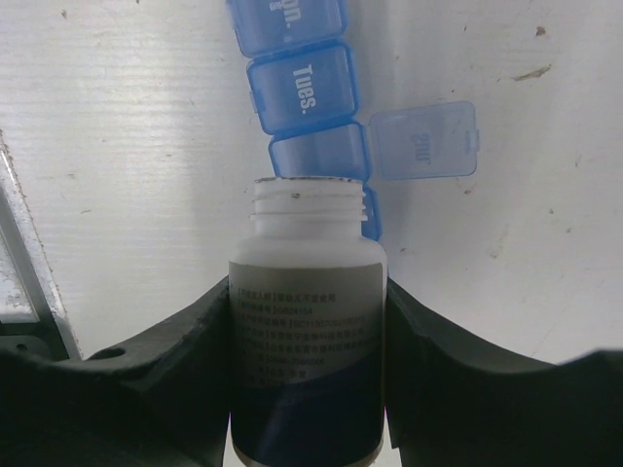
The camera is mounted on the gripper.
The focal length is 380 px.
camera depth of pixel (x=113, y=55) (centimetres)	15
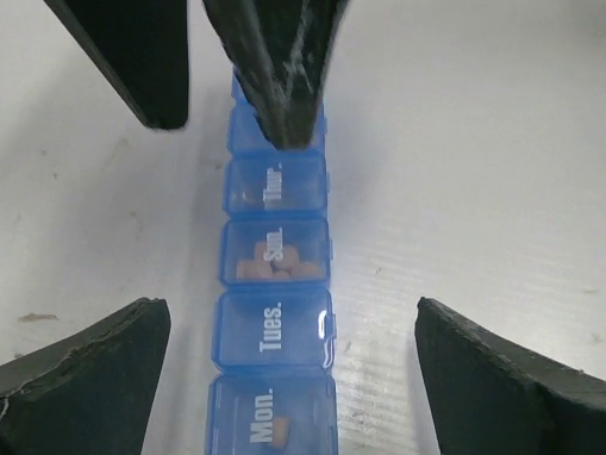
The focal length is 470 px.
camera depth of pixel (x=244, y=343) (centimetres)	15
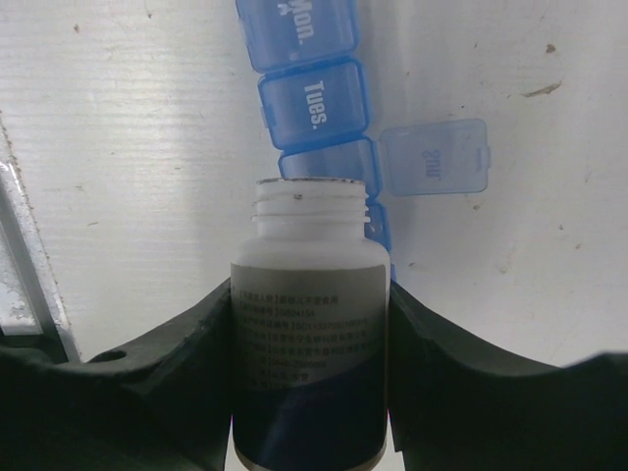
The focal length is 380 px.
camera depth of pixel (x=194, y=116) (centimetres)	16
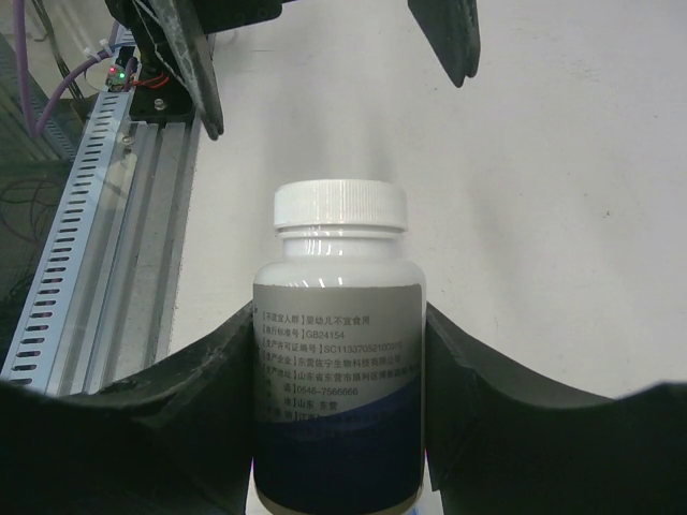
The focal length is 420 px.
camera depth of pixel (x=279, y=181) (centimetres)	42
